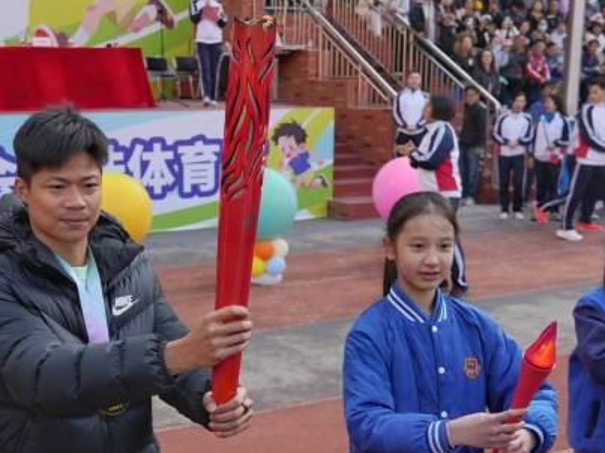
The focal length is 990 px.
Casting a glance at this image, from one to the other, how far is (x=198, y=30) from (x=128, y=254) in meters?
13.7

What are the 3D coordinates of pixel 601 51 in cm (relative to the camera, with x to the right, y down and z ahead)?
(598, -350, 1994)

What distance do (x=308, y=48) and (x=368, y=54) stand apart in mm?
1215

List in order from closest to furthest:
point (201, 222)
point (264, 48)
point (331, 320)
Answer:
point (264, 48), point (331, 320), point (201, 222)

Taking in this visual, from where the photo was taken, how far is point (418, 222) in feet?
8.72

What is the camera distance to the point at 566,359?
7511 mm

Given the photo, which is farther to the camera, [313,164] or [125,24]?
[125,24]

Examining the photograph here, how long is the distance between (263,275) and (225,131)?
7897 mm

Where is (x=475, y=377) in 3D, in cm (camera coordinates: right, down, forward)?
(45, 39, 259)

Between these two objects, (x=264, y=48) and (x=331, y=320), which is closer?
(x=264, y=48)

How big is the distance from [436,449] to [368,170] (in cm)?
1369

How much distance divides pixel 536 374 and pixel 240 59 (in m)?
0.83

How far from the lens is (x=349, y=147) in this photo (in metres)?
16.5

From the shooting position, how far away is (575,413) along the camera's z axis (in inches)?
141

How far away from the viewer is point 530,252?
39.4 ft

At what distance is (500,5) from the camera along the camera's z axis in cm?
2067

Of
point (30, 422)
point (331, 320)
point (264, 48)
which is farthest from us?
point (331, 320)

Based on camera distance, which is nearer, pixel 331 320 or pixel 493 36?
pixel 331 320

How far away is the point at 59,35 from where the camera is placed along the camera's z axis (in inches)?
678

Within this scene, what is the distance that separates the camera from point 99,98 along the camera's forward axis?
1302cm

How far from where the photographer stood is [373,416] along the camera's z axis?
2439 mm

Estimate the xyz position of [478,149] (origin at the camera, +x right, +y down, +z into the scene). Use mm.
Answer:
(2694, -1185, 15255)

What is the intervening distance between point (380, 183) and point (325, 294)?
1.48 meters
